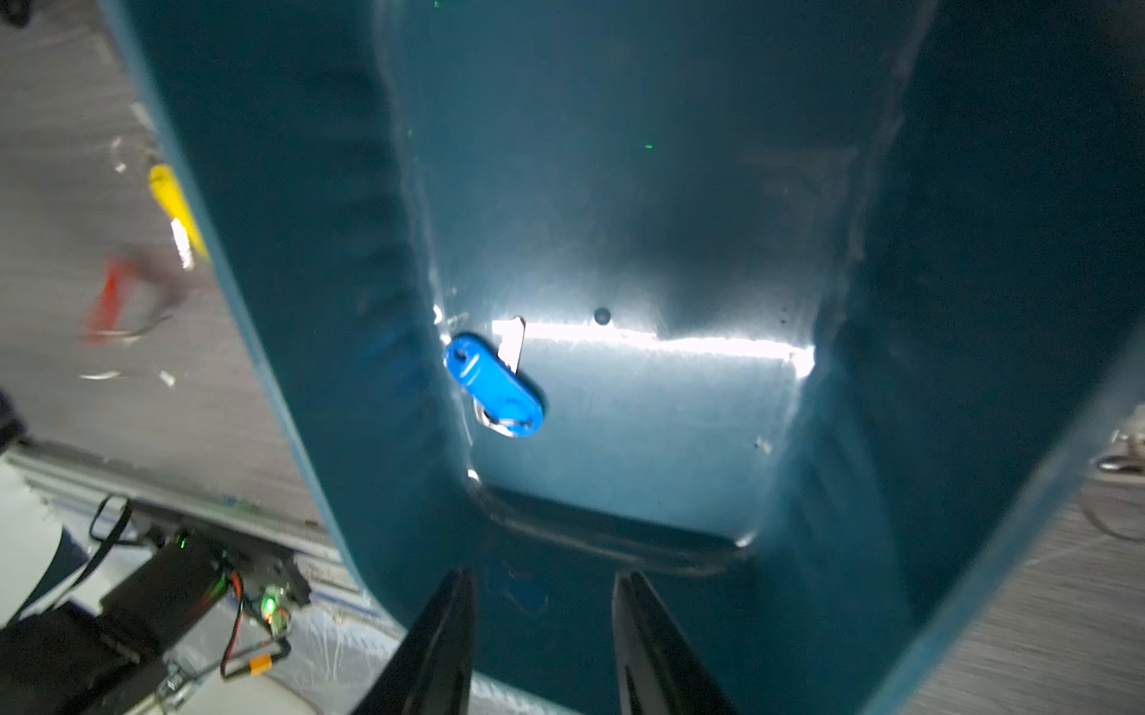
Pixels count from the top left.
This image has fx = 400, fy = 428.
**how far away is the blue-tagged key from the camera in this shot**
6.6 inches.

**Please estimate the real-world length of the blue-tagged key, taking its longest visible dimension.**
1.9 inches.

